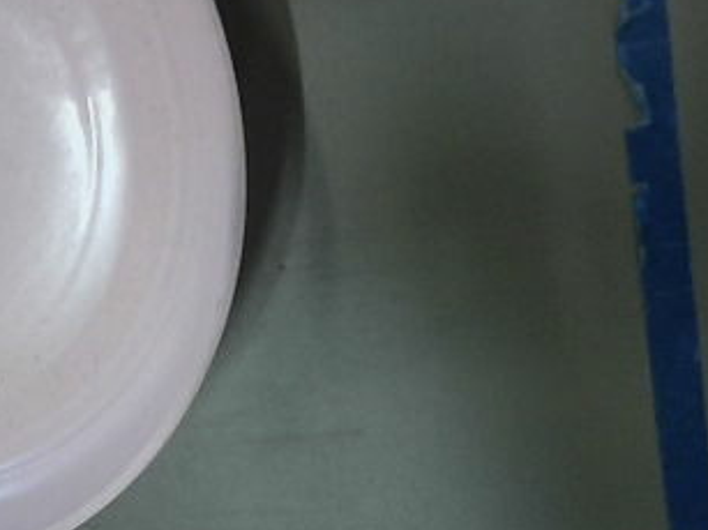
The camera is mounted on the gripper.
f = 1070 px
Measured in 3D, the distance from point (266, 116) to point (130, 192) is 3.4 cm.
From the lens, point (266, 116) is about 22.5 cm away.
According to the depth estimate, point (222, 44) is 20.9 cm from the camera.
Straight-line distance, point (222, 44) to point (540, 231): 7.5 cm.
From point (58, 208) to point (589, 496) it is 13.3 cm.
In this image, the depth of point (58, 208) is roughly 23.5 cm.
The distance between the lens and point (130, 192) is 22.9 cm.
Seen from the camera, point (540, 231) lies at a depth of 22.3 cm.
